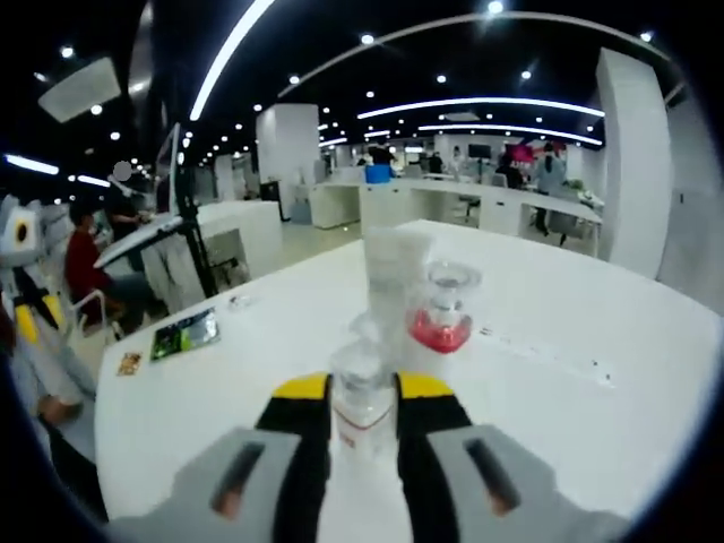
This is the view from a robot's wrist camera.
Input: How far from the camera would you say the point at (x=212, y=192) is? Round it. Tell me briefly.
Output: Measured from the camera, the point at (x=212, y=192) is 4.4m away.
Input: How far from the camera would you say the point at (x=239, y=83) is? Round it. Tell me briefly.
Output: Measured from the camera, the point at (x=239, y=83) is 2.5m away.
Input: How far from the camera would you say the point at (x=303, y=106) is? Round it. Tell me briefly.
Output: Measured from the camera, the point at (x=303, y=106) is 3.8m away.
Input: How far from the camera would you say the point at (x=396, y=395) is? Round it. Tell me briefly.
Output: Measured from the camera, the point at (x=396, y=395) is 0.1m away.
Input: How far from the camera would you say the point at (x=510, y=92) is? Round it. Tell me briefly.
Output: Measured from the camera, the point at (x=510, y=92) is 2.8m away.
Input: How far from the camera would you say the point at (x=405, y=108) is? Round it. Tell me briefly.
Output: Measured from the camera, the point at (x=405, y=108) is 4.4m away.
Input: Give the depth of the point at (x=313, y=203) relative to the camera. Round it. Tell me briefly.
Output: Relative to the camera, the point at (x=313, y=203) sits at a depth of 3.6m.
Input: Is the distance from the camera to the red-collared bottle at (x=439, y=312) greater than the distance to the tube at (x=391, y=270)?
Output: no
